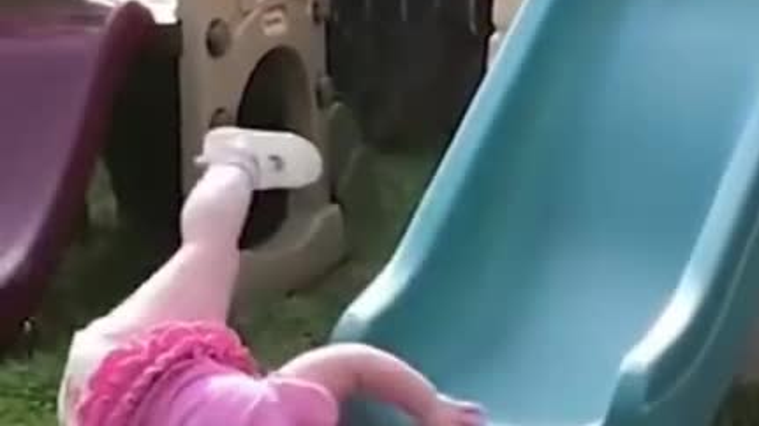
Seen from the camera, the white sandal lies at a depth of 3.4 metres.
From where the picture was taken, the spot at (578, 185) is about 3.8 metres away.
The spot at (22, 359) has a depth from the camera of 4.0 metres.
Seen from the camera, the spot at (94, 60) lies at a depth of 4.1 metres.
